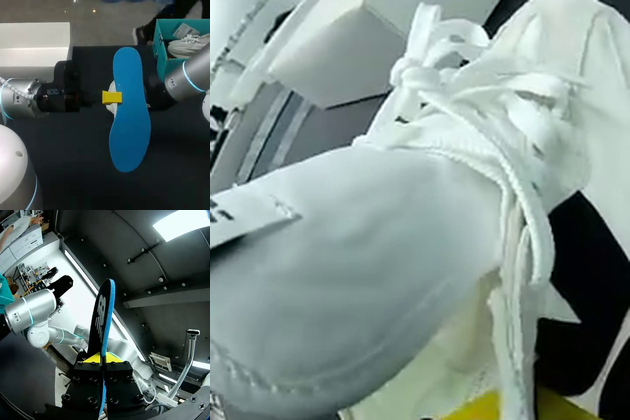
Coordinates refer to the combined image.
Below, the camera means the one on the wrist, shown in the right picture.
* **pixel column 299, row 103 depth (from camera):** 0.876 m
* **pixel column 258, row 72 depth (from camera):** 1.420 m
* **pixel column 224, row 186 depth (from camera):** 1.396 m
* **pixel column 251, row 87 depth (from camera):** 2.117 m
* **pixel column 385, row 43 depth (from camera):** 0.360 m
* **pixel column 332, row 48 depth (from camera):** 0.410 m
